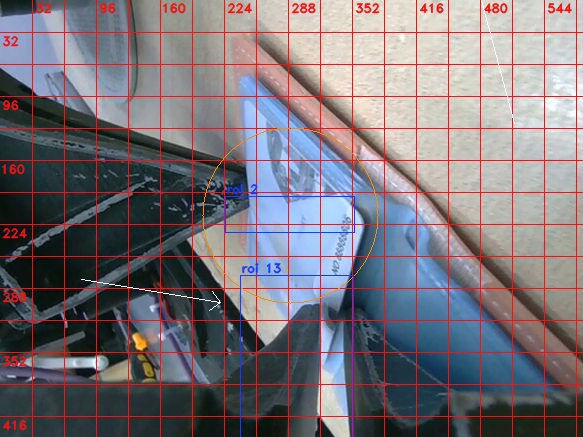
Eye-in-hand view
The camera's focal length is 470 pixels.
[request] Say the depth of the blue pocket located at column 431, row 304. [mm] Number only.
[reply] 109
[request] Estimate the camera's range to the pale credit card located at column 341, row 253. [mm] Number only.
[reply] 129
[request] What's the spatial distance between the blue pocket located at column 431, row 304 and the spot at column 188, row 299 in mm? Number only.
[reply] 236
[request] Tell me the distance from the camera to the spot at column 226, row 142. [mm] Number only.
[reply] 197
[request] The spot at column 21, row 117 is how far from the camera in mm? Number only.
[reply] 147
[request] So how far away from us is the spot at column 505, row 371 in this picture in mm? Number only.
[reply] 94
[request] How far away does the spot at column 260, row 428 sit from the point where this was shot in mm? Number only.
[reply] 42
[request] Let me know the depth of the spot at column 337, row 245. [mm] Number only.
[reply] 130
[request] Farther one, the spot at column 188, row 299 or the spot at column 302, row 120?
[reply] spot at column 188, row 299
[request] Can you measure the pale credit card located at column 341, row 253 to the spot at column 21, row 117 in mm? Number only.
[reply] 104
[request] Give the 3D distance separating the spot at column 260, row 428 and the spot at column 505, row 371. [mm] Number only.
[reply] 72
